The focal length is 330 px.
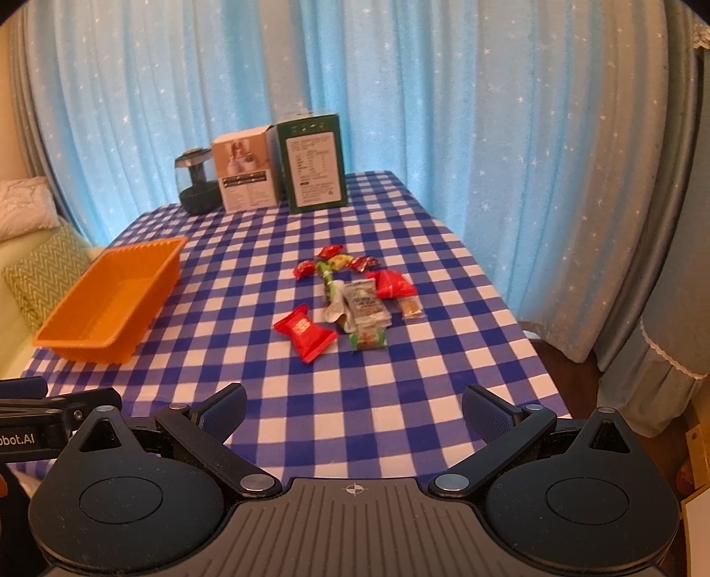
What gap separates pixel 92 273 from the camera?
1.550ft

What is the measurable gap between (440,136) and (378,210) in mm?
401

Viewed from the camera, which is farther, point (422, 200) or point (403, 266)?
point (422, 200)

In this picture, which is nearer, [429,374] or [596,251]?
[429,374]

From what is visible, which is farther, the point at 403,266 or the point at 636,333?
the point at 636,333

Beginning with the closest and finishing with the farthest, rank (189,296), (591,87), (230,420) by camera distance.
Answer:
(230,420) < (189,296) < (591,87)

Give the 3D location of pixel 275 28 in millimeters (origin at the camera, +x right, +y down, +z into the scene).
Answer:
(-208, -728, 619)

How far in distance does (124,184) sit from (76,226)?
1.510 feet

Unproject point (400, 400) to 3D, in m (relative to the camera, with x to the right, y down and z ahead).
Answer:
(0.044, 0.091, 0.313)

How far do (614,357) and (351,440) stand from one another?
130.8 cm

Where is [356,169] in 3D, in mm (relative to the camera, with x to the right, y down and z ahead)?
(6, -403, 920)

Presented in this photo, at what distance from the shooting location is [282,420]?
30.5 cm

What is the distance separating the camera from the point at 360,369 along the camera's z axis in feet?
1.141

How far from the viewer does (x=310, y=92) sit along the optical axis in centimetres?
77.3

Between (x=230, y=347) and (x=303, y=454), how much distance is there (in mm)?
179

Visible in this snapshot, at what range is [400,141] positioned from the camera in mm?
856

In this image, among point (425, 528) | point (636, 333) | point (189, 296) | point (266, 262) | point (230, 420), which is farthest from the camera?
point (636, 333)

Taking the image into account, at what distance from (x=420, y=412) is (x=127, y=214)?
1462mm

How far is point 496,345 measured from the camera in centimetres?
35.3

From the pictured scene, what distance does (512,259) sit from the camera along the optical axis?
1.016m

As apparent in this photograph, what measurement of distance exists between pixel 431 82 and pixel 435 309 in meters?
0.729

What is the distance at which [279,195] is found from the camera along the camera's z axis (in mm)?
764

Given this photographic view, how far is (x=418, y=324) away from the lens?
395mm
